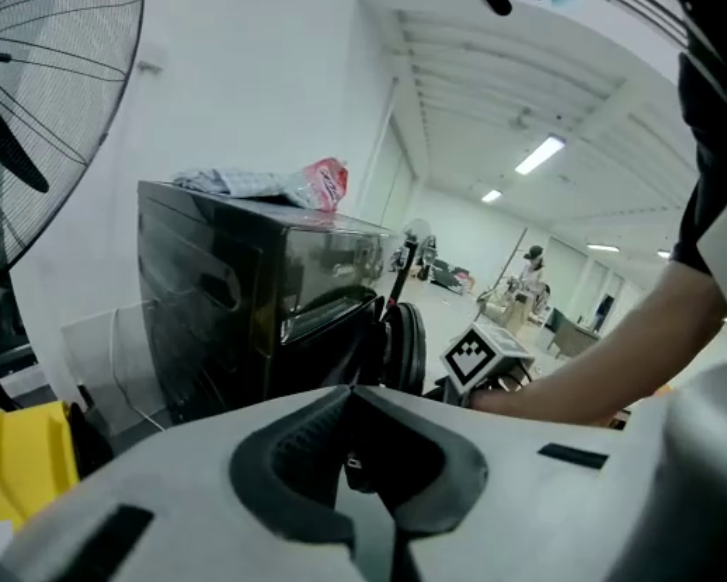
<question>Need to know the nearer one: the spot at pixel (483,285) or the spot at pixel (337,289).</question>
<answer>the spot at pixel (337,289)</answer>
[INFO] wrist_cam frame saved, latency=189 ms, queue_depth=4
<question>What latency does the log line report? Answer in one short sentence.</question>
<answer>The log line reports a latency of 189 ms.</answer>
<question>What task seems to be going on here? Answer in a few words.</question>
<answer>Working a black appliance with grippers</answer>
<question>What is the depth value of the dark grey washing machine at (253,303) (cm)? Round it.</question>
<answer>20 cm</answer>
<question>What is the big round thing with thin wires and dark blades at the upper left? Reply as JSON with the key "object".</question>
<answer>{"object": "fan"}</answer>
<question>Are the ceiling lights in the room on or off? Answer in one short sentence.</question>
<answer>The ceiling lights are on.</answer>
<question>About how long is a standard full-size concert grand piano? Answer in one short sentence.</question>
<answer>A concert grand piano is about 2.7 metres long.</answer>
